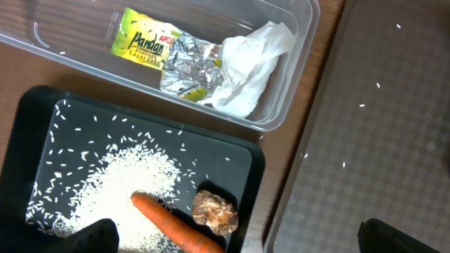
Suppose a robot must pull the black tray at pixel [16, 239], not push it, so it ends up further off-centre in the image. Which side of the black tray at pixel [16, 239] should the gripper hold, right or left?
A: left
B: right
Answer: A
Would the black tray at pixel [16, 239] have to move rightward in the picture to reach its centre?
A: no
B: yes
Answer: B
